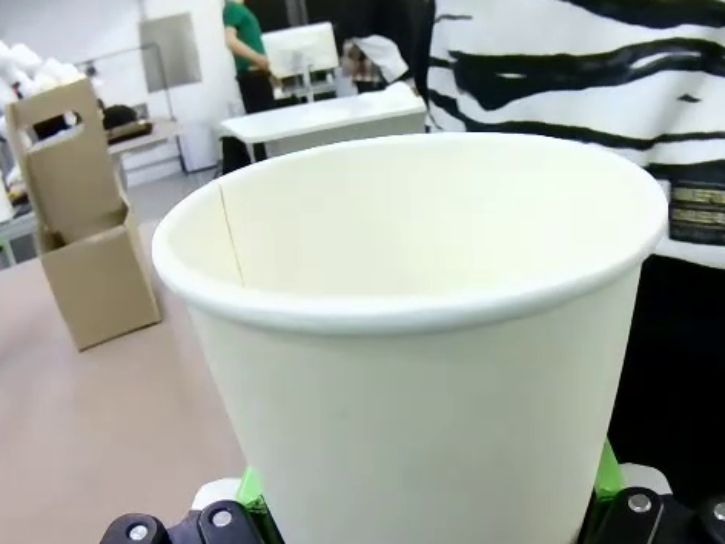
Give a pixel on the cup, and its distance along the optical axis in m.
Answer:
(429, 348), 0.059 m

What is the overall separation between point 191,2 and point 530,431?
20.378 ft

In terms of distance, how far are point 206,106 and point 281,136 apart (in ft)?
15.023

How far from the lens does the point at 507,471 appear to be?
7.0 cm

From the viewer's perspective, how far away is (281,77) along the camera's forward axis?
463.7cm

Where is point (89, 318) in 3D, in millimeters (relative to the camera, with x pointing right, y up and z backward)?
(-238, -40, -446)

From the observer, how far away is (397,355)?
2.35 inches

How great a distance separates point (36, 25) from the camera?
4.788 m

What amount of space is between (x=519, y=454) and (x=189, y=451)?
27.7 cm

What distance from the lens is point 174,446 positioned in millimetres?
311

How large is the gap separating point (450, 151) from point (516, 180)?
0.017 metres

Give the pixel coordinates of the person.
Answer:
[644,56]

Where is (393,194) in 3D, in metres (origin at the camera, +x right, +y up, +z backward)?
(0.007, 0.018, -0.128)

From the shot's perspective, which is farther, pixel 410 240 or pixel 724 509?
pixel 410 240

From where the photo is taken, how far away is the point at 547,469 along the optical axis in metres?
0.073

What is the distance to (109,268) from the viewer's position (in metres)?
0.441

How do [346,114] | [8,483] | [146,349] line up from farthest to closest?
[346,114], [146,349], [8,483]

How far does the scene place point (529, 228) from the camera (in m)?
0.116

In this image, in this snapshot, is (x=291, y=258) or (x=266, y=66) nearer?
(x=291, y=258)
